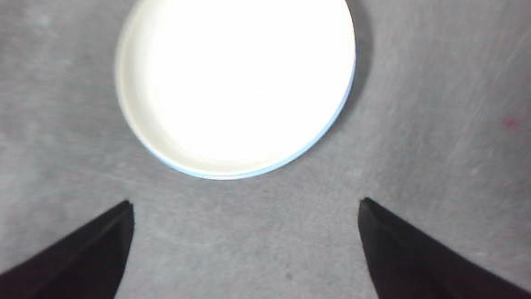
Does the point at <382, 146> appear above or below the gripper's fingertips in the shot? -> In the shot, the point at <382, 146> is above the gripper's fingertips.
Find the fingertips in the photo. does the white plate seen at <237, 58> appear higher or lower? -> In the photo, the white plate seen at <237, 58> appears higher than the fingertips.
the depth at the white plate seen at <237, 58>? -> The white plate seen at <237, 58> lies at roughly 369 millimeters from the camera.
